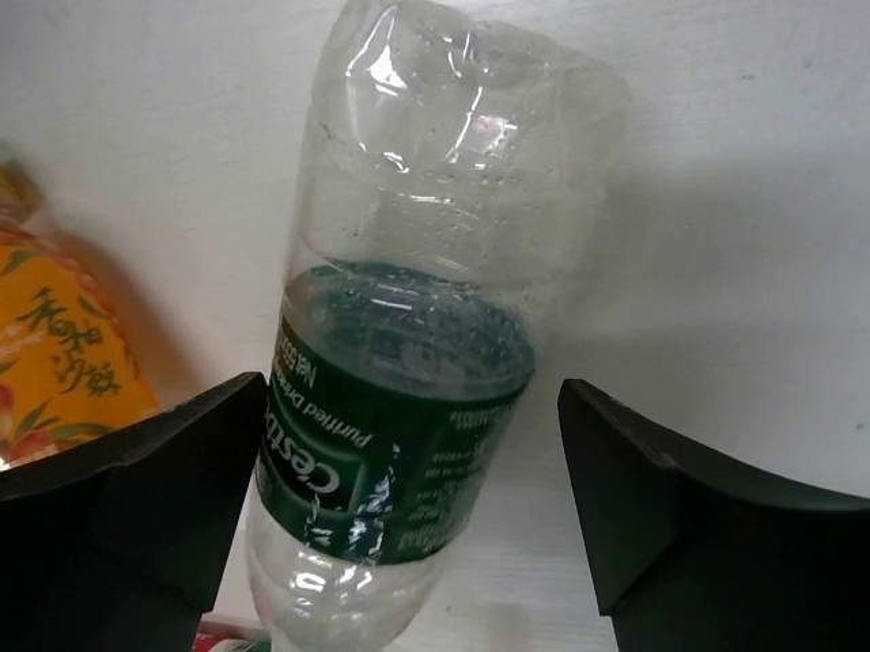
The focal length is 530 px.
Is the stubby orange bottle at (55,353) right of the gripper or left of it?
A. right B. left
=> B
